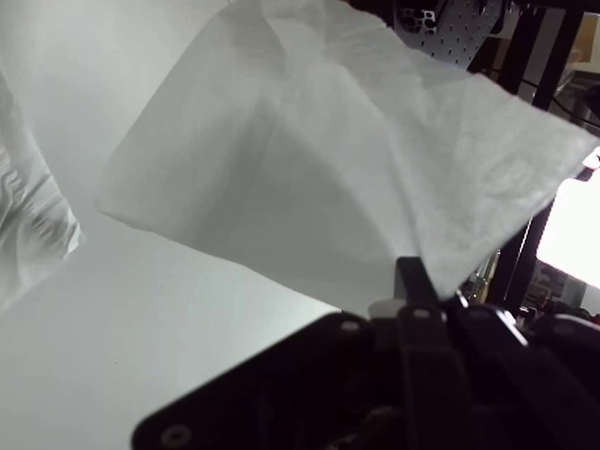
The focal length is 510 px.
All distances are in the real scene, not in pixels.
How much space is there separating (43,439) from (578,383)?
0.37 meters

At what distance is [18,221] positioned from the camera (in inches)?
11.79

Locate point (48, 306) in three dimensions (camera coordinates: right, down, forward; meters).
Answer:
(-0.158, 0.052, 0.333)

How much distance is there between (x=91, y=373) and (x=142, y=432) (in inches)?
12.90

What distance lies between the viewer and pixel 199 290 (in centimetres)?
46.4

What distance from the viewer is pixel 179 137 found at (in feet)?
0.62

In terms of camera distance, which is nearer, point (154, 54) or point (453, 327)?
point (453, 327)

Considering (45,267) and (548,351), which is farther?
(45,267)

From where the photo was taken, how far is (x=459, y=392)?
9.0 cm

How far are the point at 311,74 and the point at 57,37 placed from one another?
0.593 feet

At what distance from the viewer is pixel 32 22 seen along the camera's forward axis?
280mm

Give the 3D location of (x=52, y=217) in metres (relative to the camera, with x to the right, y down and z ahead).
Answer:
(-0.147, -0.004, 0.317)

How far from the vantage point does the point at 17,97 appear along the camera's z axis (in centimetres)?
28.3

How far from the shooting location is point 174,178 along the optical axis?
0.19m

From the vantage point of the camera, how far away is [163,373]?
45.4cm

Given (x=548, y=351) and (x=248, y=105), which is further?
(x=248, y=105)

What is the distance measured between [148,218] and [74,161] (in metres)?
0.16

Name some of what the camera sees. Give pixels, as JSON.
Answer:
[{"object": "tissue", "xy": [312, 158]}]
